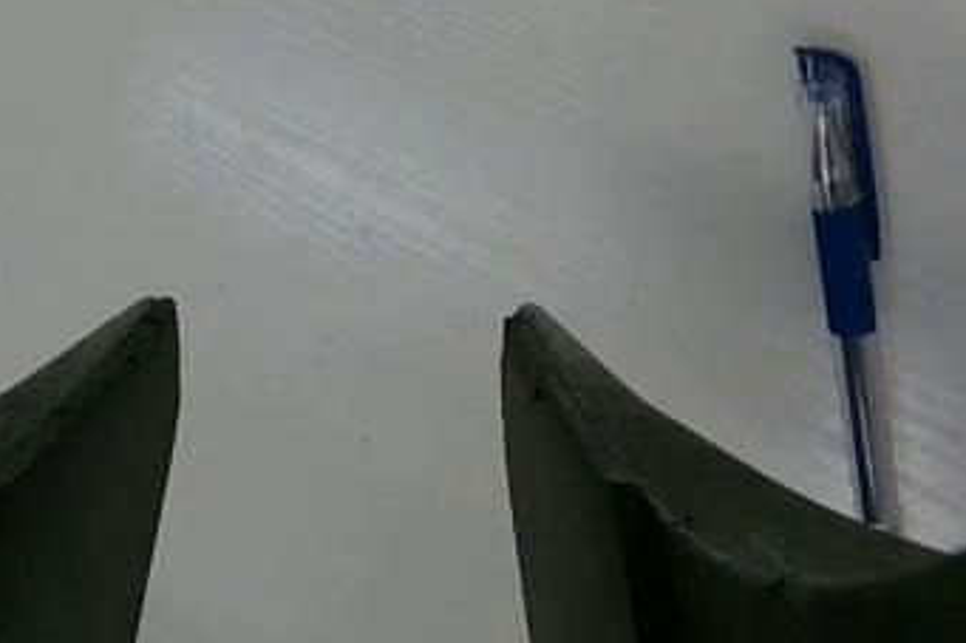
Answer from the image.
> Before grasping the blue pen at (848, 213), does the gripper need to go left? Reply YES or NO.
NO
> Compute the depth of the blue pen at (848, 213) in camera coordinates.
0.241 metres
